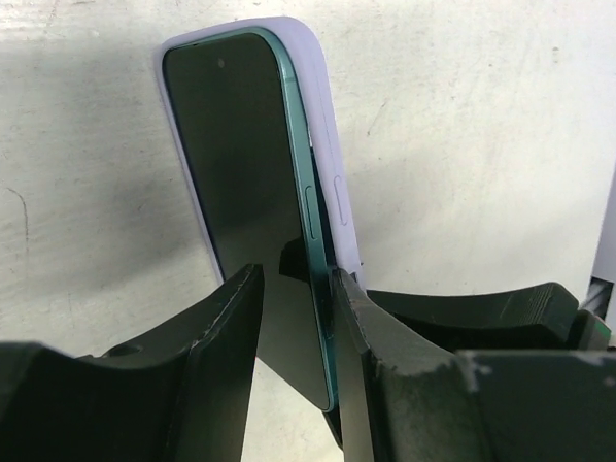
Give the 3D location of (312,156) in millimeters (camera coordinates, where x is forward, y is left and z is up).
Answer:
(123, -1, 23)

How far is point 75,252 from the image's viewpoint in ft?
0.521

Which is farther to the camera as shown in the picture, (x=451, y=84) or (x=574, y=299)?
(x=451, y=84)

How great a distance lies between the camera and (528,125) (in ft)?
1.082

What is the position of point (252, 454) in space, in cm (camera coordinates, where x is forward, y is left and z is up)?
(25.1, 3.4, -13.9)

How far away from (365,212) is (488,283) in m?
0.185

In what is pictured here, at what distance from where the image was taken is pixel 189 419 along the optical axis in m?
0.062

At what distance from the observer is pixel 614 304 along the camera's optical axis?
0.577 meters

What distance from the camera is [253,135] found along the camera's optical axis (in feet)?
0.424

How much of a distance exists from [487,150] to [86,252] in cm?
27.5

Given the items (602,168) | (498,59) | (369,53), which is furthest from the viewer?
(602,168)

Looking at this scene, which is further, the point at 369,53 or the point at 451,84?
the point at 451,84

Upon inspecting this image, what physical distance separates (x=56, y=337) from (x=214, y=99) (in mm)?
116

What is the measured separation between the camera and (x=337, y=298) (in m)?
0.115

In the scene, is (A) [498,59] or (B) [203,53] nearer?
(B) [203,53]

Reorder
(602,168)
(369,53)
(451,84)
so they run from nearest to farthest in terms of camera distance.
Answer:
(369,53), (451,84), (602,168)

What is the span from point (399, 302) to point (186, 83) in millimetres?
118

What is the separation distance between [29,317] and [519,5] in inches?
13.42

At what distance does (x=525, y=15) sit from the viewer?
0.285 m

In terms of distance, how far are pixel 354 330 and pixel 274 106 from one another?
6.7 centimetres

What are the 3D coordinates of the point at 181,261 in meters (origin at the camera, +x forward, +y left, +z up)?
(0.186, 0.058, -0.014)

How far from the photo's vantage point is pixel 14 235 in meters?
0.145

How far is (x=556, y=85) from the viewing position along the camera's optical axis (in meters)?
0.338
